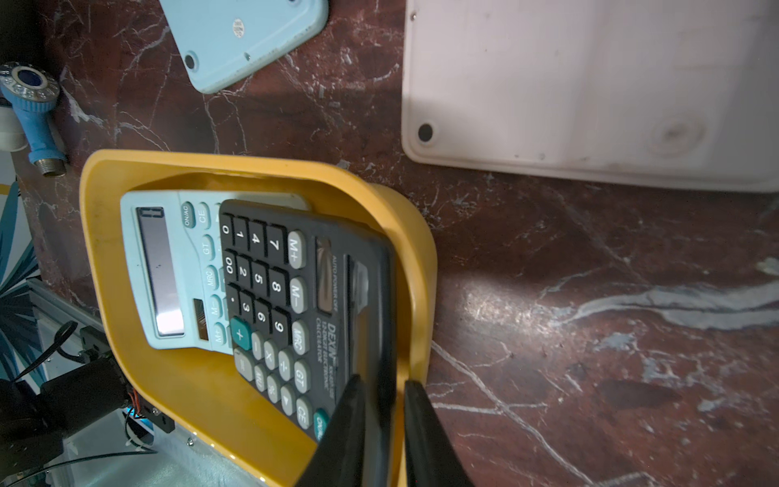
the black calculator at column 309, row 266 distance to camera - 12 cm
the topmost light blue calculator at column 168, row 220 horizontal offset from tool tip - 15 cm left
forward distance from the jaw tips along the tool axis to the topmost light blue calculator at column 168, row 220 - 12 cm
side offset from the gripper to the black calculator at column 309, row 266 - 3 cm left
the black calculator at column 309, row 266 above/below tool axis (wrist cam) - 2 cm up
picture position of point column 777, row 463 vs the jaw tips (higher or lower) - lower
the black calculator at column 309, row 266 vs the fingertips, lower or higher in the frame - higher
